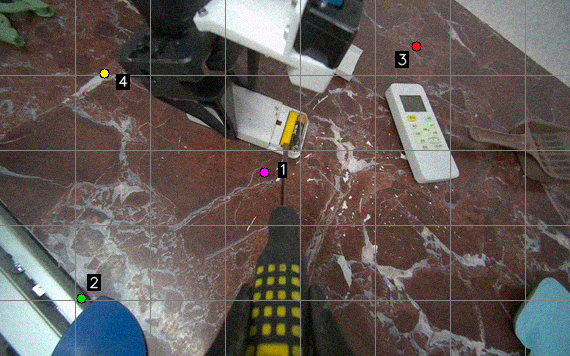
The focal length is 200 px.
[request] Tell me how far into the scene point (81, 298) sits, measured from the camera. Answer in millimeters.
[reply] 155
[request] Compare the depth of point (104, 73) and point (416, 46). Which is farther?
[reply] point (416, 46)
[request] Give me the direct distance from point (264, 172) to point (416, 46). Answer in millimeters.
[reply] 343
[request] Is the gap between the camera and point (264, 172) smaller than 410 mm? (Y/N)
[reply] Y
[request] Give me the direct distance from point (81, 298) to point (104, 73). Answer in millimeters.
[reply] 207
